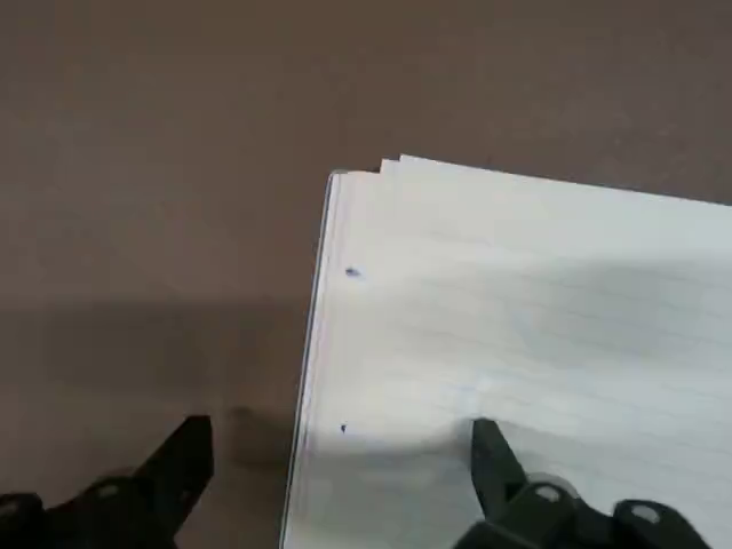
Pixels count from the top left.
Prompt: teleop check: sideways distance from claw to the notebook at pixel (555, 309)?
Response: right by 6.8 centimetres

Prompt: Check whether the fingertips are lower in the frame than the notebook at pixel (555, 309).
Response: yes

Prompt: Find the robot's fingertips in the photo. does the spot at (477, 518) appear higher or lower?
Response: lower

